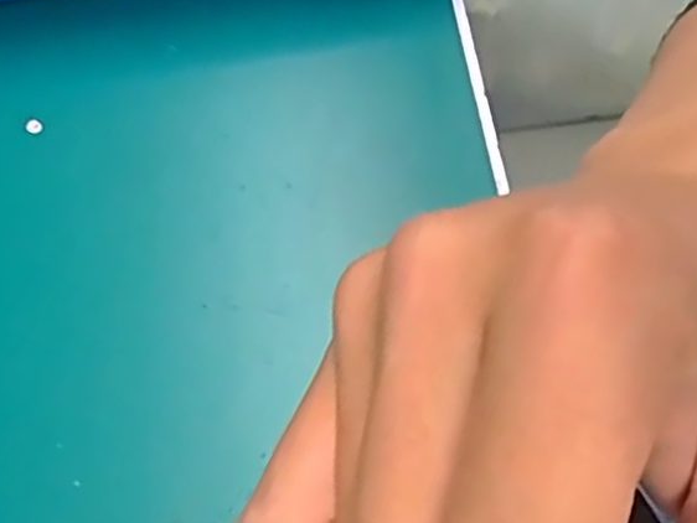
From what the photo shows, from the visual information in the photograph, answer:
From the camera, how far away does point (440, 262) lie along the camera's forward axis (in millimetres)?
115

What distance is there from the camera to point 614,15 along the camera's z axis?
96.7cm

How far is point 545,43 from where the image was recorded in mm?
1020

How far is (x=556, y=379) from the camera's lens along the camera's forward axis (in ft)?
0.31

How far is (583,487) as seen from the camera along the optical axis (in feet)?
0.30

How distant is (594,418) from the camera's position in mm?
94

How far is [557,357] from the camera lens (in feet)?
0.32

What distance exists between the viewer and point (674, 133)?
0.599 feet

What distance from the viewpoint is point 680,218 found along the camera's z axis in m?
0.14
